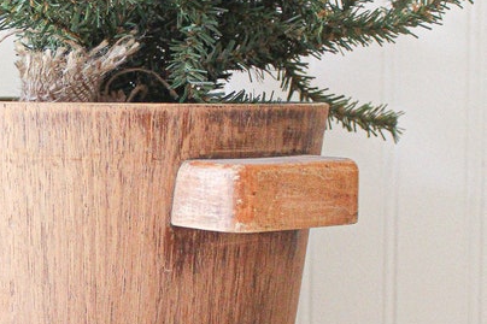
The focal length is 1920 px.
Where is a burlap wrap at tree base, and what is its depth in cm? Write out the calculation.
Location: (71, 71)
Edges: (22, 80), (138, 48)
Apparent size = sqrt((138 - 22)^2 + (80 - 48)^2) = 120 px
Real size: about 4.9 cm
Depth = focal length * real size / apparent size = 1920 * 4.9 / 120 = 78.4 cm
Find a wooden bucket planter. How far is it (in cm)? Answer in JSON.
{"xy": [89, 280], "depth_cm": 76.1}
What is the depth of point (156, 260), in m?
0.762
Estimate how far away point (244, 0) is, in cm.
83.0
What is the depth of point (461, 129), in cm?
106.2
